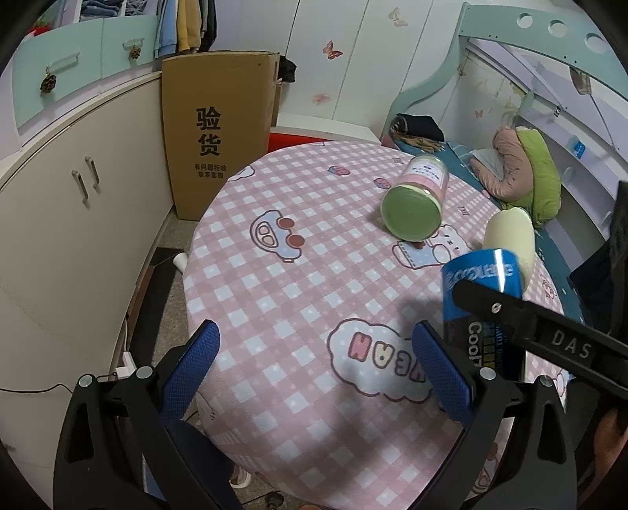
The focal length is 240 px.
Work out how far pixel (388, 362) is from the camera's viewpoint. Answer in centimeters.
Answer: 16.3 cm
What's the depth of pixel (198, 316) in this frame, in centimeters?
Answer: 15.9 cm
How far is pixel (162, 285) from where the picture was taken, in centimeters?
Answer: 89.5 cm
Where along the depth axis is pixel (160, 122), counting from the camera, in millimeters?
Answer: 749 mm
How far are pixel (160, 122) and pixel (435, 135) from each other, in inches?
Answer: 61.1 in
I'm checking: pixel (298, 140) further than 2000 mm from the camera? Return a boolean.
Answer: false
